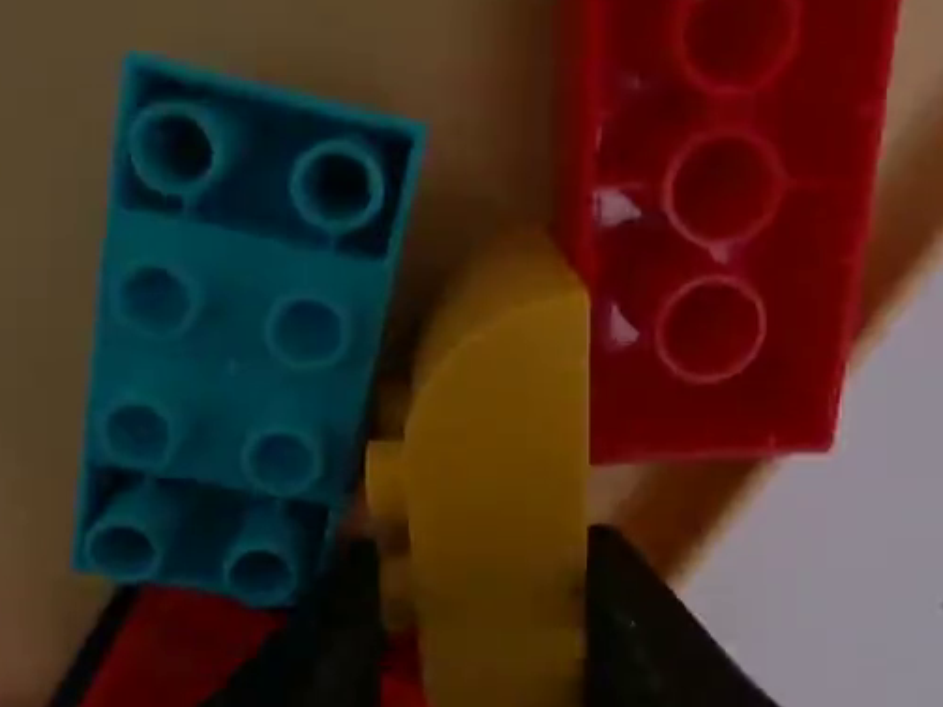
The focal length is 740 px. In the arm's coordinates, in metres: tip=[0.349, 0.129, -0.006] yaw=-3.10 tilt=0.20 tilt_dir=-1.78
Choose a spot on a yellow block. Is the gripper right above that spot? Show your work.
Yellow block: pixel (505, 484)
Spot straight below the gripper: (486, 570)
Error right in the picture ≈ 0.001 m
Error up in the picture ≈ 0.020 m
Picture right, in the arm's axes = (cos(yaw), sin(yaw)) = (cos(-3.10), sin(-3.10)) = (-0.999, -0.042)
Picture up, in the arm's axes = (-sin(yaw), cos(yaw)) = (0.042, -0.999)
Move = error right * picture right + error up * picture up = 0.001 * (-0.999, -0.042) + 0.020 * (0.042, -0.999) = (0.000, -0.020) m
Target = tip + move = (0.349, 0.129) + (0.000, -0.020) = (0.349, 0.109) m
Distance to move = sqrt(0.000^2 + (-0.020)^2) = 0.02000 m
Lined up (within 0.02 m)? 0.02000 >= 0.02, so no
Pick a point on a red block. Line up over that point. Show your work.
Red block: pixel (730, 167)
Spot straight below the gripper: (486, 570)
Error right in the picture ≈ 0.026 m
Error up in the picture ≈ 0.052 m
Picture right, in the arm's axes = (cos(yaw), sin(yaw)) = (cos(-3.10), sin(-3.10)) = (-0.999, -0.042)
Picture up, in the arm's axes = (-sin(yaw), cos(yaw)) = (0.042, -0.999)
Move = error right * picture right + error up * picture up = 0.026 * (-0.999, -0.042) + 0.052 * (0.042, -0.999) = (-0.024, -0.053) m
Target = tip + move = (0.349, 0.129) + (-0.024, -0.053) = (0.325, 0.076) m
Distance to move = sqrt((-0.024)^2 + (-0.053)^2) = 0.058 m
Lined up already (within 0.02 m)? 0.058 >= 0.02, so no
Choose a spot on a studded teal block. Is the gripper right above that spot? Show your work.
Studded teal block: pixel (242, 317)
Spot straight below the gripper: (486, 570)
Error right in the picture ≈ -0.028 m
Error up in the picture ≈ 0.036 m
Picture right, in the arm's axes = (cos(yaw), sin(yaw)) = (cos(-3.10), sin(-3.10)) = (-0.999, -0.042)
Picture up, in the arm's axes = (-sin(yaw), cos(yaw)) = (0.042, -0.999)
Move = error right * picture right + error up * picture up = -0.028 * (-0.999, -0.042) + 0.036 * (0.042, -0.999) = (0.029, -0.035) m
Target = tip + move = (0.349, 0.129) + (0.029, -0.035) = (0.378, 0.094) m
Distance to move = sqrt(0.029^2 + (-0.035)^2) = 0.045 m
Lined up (within 0.02 m)? 0.045 >= 0.02, so no
